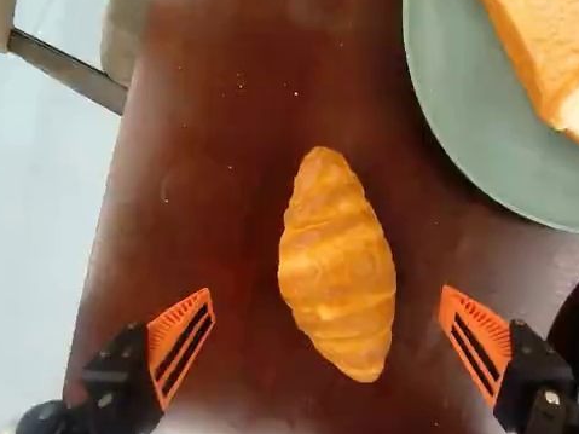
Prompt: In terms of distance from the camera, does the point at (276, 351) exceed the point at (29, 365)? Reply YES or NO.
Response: NO

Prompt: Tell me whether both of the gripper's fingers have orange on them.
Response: Yes, both do.

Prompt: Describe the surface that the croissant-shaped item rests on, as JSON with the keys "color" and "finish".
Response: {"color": "dark reddish brown", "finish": "smooth and slightly shiny"}

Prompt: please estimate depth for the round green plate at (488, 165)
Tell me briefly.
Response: 16.4 centimetres, roughly.

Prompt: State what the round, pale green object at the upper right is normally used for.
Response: It is a plate, normally used for holding or serving food.

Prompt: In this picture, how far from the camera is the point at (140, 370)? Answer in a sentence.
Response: The point at (140, 370) sits about 11.6 centimetres away.

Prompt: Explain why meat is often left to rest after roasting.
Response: Resting helps the meat hold on to its juices when it is cut.

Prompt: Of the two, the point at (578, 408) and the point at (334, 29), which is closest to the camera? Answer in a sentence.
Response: The point at (578, 408) sits closer.

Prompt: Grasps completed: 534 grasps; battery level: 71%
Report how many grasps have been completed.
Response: 534 grasps

